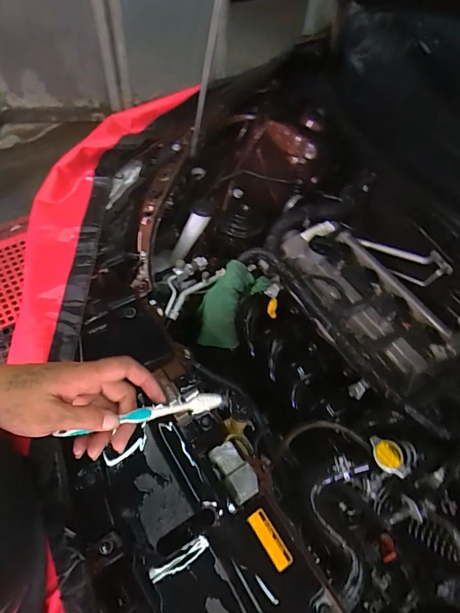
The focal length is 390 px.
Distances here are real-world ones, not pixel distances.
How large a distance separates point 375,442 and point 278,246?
0.429 m

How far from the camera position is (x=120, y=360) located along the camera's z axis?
1.266ft

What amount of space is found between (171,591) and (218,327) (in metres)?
0.446

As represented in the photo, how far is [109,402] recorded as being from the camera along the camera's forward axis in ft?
1.327

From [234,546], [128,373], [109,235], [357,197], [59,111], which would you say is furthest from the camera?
[59,111]

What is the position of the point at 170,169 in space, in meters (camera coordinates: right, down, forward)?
(-0.123, -0.285, 0.821)

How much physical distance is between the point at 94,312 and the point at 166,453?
26.3cm

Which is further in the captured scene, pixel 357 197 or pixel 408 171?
pixel 357 197

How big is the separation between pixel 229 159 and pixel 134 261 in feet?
1.205

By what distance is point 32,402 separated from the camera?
13.11 inches

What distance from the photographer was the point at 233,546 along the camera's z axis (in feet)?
1.758

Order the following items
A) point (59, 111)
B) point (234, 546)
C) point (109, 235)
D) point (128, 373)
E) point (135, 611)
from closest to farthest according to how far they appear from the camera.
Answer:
point (128, 373) < point (135, 611) < point (234, 546) < point (109, 235) < point (59, 111)

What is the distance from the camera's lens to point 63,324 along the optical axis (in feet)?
2.122

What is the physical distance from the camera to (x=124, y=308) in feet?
2.469

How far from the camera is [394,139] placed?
2.804ft

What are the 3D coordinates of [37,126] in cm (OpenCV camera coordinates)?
(-99.8, -93.8, 205.0)

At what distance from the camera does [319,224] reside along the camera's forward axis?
2.773 feet

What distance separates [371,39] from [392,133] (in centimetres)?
18.3

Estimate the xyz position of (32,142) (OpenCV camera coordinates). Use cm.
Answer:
(-100.7, -84.0, 201.6)

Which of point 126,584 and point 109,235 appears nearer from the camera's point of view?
point 126,584

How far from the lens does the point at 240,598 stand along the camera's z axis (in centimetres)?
50.3

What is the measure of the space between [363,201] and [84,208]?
2.100 ft

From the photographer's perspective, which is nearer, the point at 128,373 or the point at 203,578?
the point at 128,373
